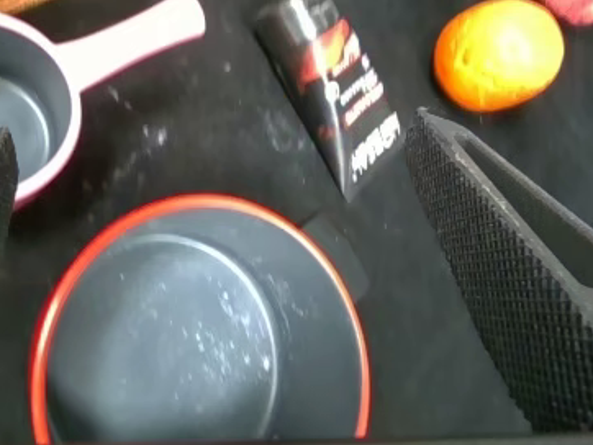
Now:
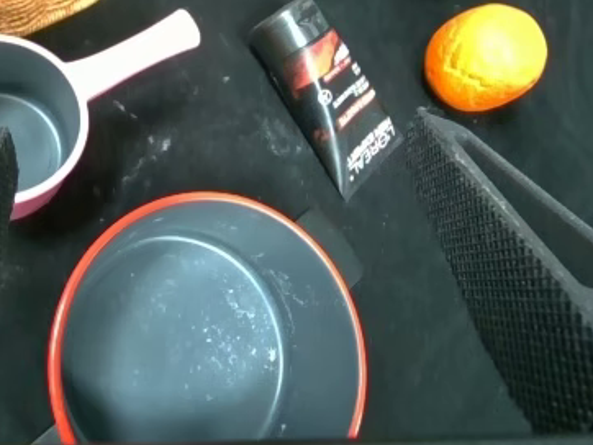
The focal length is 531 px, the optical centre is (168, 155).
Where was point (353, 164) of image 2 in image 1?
[356, 163]
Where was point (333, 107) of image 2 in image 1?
[340, 103]
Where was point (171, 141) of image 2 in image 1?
[167, 133]
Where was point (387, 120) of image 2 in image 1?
[393, 118]
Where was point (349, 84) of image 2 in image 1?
[358, 78]
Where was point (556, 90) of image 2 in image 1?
[562, 90]
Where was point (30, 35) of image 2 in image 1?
[16, 10]
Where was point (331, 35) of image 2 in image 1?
[342, 25]
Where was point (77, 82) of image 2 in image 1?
[69, 69]
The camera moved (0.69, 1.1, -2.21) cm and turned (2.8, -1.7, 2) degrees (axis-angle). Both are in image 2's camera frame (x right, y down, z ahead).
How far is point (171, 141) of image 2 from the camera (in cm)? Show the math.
In image 1: (167, 133)
Lens distortion: small
Corrected for the turn = (167, 133) rotated by (-2.8, 1.7, -2) degrees = (182, 159)
Shift in y = 159 − 141 = 18 px
Pixels from centre = 159 − 155 = 4 px
Depth = (focal length × move down − pixels from centre × move ahead) / shift = (531 × 1.1 − 4 × (-2.21)) / 18 = (584.1 − (-8.84)) / 18 = 592.94 / 18 = 32.9 cm
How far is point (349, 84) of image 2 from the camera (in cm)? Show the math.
In image 1: (358, 78)
Lens distortion: small
Corrected for the turn = (358, 78) rotated by (-2.8, 1.7, -2) degrees = (372, 97)
Shift in x = 372 − 349 = 23 px
Pixels from centre = 372 − 168 = 204 px
Depth = (focal length × move right − pixels from centre × move ahead) / shift = (531 × 0.69 − 204 × (-2.21)) / 23 = (366.39 − (-450.84)) / 23 = 817.23 / 23 = 35.5 cm
